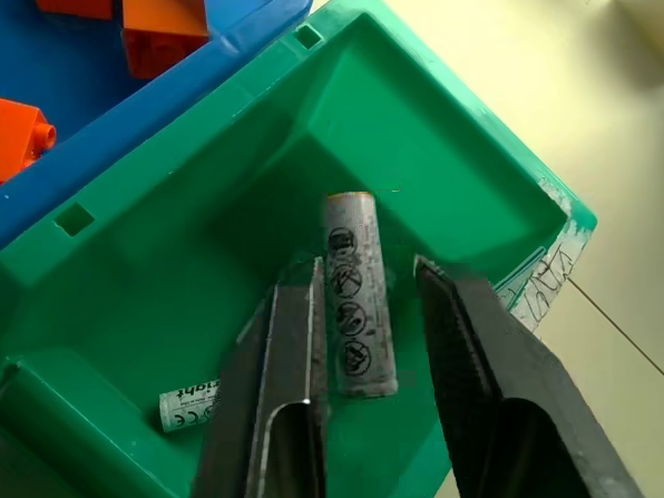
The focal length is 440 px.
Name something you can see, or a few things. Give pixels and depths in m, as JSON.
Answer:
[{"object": "battery", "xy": [357, 295], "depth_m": 0.127}]

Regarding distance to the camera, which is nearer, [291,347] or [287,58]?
[291,347]

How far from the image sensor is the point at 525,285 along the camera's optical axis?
151mm

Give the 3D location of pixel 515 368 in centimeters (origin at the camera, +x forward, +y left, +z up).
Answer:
(6.2, -2.6, -1.7)

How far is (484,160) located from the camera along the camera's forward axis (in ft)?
0.552

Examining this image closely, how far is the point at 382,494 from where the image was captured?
0.113m

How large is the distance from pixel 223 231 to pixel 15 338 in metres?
0.092

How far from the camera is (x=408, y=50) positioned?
157mm

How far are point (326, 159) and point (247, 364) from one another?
161 millimetres

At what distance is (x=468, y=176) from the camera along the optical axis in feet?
0.577

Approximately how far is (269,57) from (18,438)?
0.126m

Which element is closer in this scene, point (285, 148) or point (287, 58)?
point (287, 58)

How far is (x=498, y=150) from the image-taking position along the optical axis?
163 mm

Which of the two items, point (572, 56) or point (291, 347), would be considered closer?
point (291, 347)

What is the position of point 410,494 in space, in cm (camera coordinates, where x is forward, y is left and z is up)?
(11.3, -2.0, -6.3)

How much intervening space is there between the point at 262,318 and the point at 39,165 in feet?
0.295

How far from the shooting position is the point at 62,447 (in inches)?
4.34

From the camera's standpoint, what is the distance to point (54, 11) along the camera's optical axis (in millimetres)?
187
